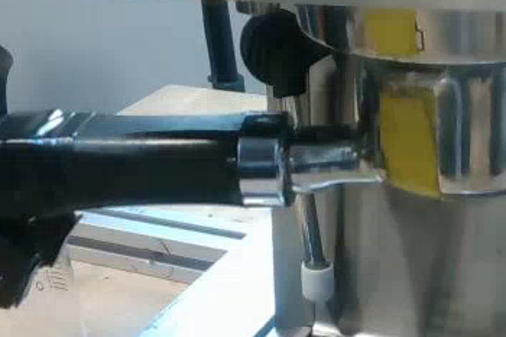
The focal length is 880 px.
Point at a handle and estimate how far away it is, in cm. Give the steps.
Pixel: (49, 164)
Opposite edges: (130, 115), (136, 203)
Size in the image = √((136 - 130)² + (203 - 115)²) = 88 px
Real size ≈ 2.5 cm
Depth = focal length × real size / size in the image = 880 × 2.5 / 88 = 25.0 cm
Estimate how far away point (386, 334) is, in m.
0.35
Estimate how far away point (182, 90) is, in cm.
81.1
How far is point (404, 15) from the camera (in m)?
0.18
